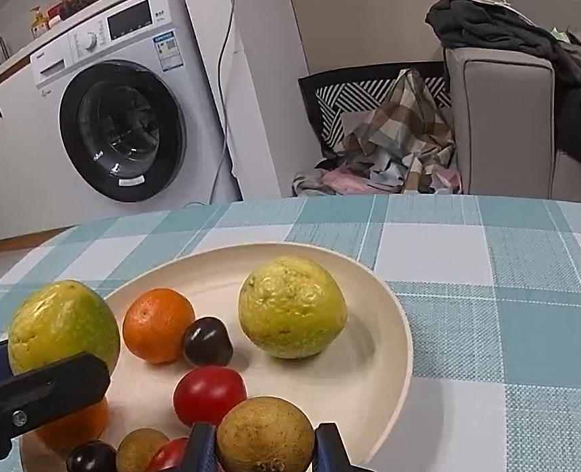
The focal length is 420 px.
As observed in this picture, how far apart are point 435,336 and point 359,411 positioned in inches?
2.68

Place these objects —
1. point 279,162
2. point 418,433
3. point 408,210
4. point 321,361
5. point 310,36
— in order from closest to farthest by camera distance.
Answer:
point 418,433 → point 321,361 → point 408,210 → point 279,162 → point 310,36

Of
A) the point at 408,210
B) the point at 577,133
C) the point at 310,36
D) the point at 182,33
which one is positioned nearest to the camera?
the point at 408,210

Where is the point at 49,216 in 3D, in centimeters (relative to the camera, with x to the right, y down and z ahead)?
(-111.8, -14.8, 171.2)

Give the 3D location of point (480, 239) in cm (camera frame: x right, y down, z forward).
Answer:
(14.3, -0.4, 28.9)

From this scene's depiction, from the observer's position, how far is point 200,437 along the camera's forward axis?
0.324ft

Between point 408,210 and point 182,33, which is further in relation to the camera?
point 182,33

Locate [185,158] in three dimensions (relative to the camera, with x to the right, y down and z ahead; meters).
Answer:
(-0.333, -0.260, 1.298)

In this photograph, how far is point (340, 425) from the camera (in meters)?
0.17

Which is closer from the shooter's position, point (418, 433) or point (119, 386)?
point (418, 433)

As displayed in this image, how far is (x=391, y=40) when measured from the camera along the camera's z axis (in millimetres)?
1571

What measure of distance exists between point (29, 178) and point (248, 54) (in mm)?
1181

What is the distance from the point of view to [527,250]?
268 mm

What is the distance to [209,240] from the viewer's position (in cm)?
37.1

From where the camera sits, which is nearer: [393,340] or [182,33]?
[393,340]

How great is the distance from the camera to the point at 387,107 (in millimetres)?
1498

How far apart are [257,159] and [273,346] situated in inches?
45.38

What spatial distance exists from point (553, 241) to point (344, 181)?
3.872 ft

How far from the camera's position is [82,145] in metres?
1.32

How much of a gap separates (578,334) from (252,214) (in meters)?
0.30

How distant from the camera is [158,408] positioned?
7.68 inches

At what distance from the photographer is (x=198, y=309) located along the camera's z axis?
26.4 centimetres

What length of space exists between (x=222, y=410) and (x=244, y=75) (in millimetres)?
1163
